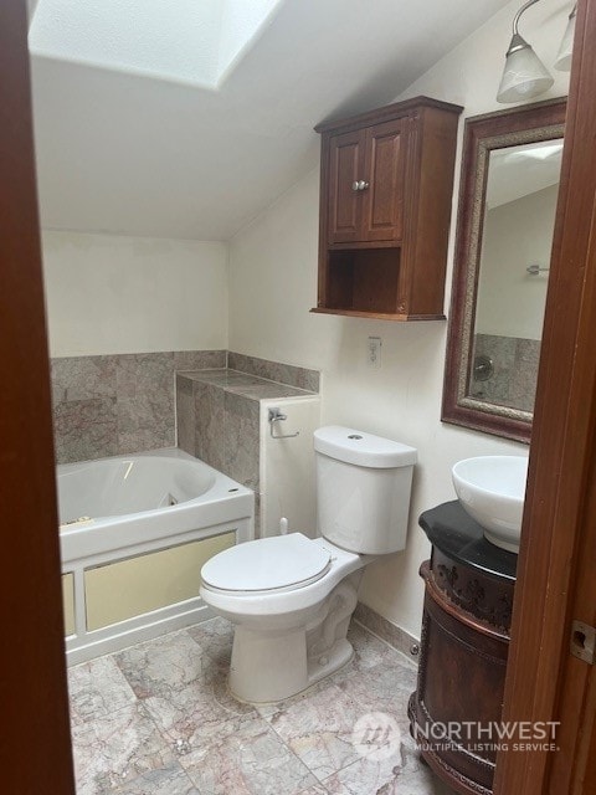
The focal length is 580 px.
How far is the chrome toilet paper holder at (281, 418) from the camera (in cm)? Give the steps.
Edges: (278, 408), (278, 439)
Real size ≈ 14.1 cm
Apparent size = 439 − 408 = 31 px
Distance from the camera = focal length × real size / apparent size = 580 × 14.1 / 31 = 263.8 cm
